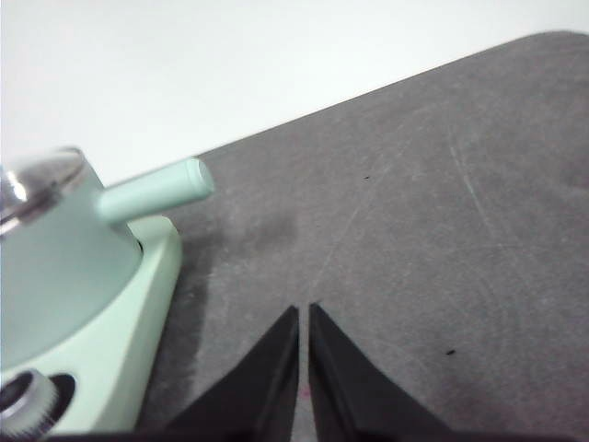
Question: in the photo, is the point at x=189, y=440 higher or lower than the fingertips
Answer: Lower

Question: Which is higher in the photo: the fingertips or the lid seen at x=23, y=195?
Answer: The lid seen at x=23, y=195

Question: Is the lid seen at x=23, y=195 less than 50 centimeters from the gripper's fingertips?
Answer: Yes

